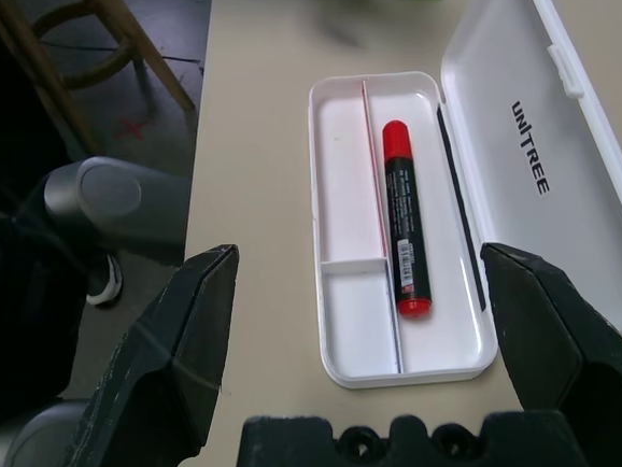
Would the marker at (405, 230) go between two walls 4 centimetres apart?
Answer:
Yes.
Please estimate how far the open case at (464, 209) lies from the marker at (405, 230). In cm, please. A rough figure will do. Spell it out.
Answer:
Four centimetres.
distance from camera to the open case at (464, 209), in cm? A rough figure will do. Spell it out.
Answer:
Twenty-four centimetres.
